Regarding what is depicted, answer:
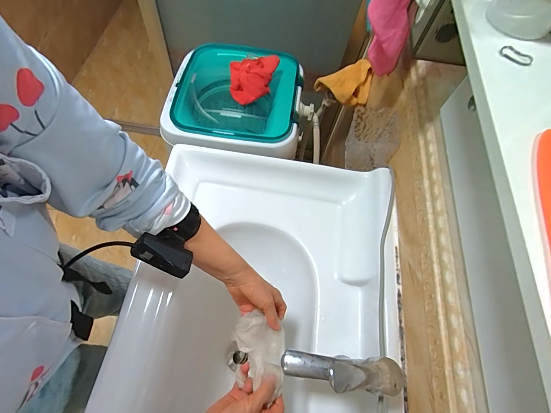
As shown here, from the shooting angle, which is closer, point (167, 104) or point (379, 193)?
point (379, 193)

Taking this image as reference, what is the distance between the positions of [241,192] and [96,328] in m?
0.98

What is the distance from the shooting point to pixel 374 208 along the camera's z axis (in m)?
0.66

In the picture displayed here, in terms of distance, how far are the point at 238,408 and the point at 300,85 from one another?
0.85 meters

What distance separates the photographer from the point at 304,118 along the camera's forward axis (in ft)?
3.04

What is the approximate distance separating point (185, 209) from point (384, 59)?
0.51 meters

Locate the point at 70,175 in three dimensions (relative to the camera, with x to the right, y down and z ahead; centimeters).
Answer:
(-17.9, -2.7, 25.1)

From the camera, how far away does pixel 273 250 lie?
643mm

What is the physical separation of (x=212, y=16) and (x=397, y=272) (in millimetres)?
1421

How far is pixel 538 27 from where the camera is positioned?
0.981 feet

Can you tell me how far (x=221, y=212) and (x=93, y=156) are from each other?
1.363 ft

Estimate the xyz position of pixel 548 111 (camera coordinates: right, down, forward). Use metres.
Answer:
(0.264, -0.093, 0.300)

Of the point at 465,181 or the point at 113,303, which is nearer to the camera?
the point at 465,181

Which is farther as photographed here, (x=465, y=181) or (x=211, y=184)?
(x=211, y=184)

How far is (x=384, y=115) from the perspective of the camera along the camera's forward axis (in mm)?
715

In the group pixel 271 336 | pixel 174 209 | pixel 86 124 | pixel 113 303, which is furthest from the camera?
pixel 113 303

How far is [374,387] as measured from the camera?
0.35 m

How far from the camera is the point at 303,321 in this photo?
612 mm

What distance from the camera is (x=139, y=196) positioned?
32.8 centimetres

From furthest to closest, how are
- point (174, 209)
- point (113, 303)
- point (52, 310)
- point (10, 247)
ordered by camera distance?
1. point (113, 303)
2. point (174, 209)
3. point (52, 310)
4. point (10, 247)

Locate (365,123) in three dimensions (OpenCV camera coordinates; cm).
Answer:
(21.9, -20.3, 73.5)

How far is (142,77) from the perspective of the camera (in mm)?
1813

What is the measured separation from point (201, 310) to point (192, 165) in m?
0.34
